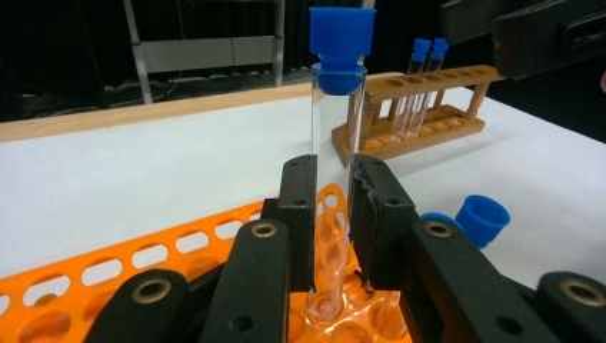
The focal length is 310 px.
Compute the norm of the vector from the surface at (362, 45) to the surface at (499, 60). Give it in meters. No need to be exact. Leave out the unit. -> 0.09
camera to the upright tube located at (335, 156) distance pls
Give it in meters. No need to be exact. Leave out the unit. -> 0.08
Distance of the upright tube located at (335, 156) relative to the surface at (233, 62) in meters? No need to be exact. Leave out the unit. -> 1.84
